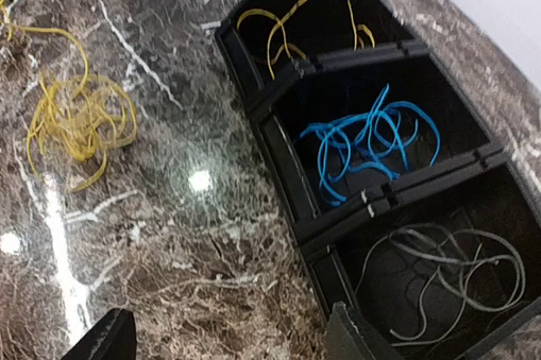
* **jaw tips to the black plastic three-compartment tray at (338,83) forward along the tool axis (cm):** 22
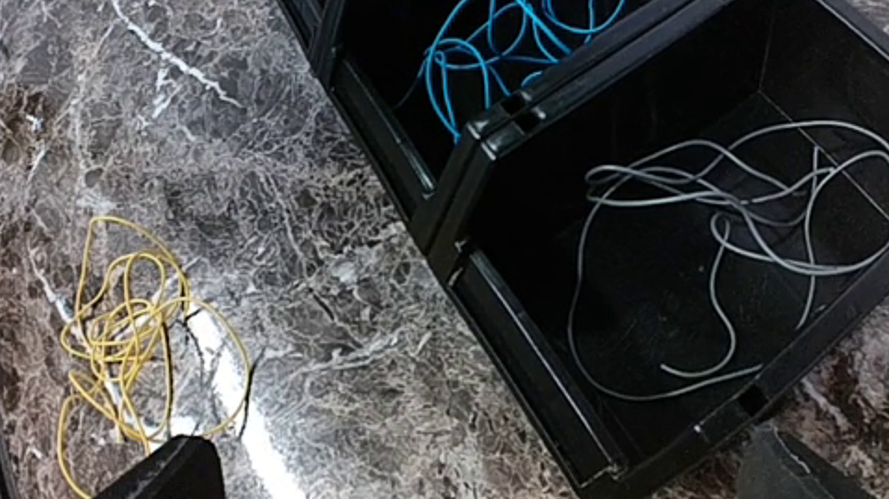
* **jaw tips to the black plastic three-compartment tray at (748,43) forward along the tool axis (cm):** 17
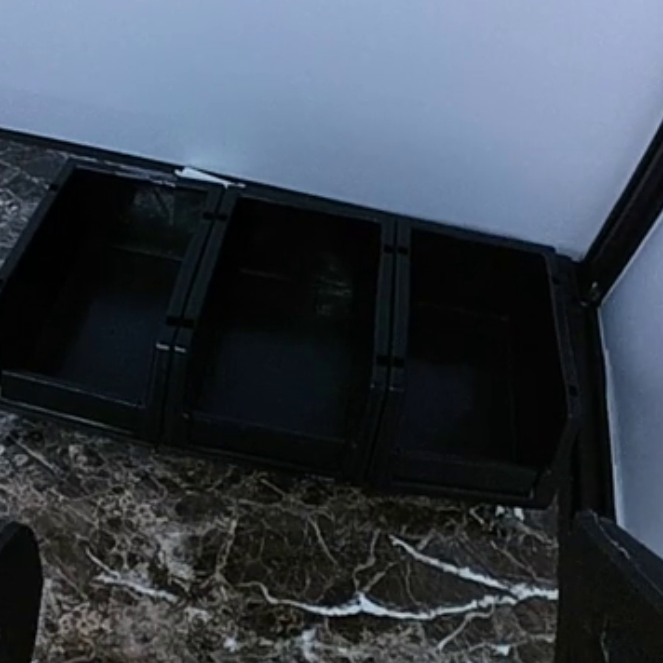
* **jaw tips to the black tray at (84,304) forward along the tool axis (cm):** 32
